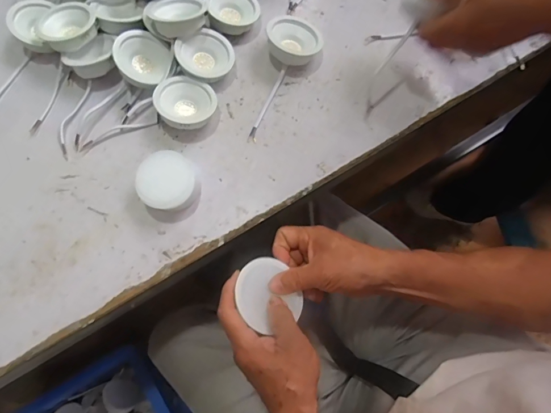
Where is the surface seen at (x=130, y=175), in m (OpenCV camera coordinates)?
(-0.173, -0.037, 0.451)

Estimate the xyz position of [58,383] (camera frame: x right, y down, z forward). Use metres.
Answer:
(-0.395, 0.323, 0.687)

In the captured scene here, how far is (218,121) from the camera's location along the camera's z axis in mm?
466

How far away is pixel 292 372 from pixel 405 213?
0.98m

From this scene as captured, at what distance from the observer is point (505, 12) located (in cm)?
35.6

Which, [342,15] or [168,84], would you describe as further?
[342,15]

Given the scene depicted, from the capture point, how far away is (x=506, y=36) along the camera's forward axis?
0.38m

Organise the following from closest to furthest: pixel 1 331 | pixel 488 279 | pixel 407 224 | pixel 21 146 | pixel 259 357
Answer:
pixel 259 357
pixel 488 279
pixel 1 331
pixel 21 146
pixel 407 224

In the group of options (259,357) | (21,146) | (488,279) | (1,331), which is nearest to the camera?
(259,357)

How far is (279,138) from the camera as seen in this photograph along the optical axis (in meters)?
0.46

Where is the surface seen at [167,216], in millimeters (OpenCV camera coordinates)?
(-124, 11, 433)

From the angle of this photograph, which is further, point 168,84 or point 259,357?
point 168,84

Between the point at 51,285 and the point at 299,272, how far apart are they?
0.890 ft

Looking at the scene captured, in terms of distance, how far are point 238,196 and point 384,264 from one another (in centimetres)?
17.8

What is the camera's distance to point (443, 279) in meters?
0.37

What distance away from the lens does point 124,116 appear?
1.518 feet

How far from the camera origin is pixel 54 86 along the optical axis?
48.4cm

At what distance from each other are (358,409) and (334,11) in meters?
0.51

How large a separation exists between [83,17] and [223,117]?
214mm

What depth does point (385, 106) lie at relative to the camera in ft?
1.53

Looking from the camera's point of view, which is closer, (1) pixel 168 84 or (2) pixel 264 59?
(1) pixel 168 84

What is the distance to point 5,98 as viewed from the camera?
0.48 metres

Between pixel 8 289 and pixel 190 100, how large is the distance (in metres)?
0.29
